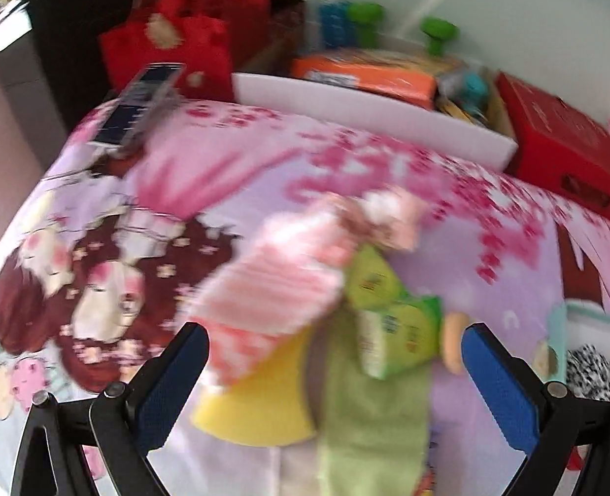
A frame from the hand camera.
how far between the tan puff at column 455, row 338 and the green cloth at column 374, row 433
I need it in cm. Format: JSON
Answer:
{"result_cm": 8.7}
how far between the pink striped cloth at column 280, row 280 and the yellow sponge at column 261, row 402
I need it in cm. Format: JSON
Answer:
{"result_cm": 8.0}
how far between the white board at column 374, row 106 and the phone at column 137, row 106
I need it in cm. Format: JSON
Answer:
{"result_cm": 32.3}
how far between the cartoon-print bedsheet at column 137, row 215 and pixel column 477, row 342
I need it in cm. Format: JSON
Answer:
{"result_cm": 31.0}
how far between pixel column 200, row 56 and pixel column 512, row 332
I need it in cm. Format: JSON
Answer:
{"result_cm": 53.3}
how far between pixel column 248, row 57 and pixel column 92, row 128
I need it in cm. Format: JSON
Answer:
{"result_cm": 26.5}
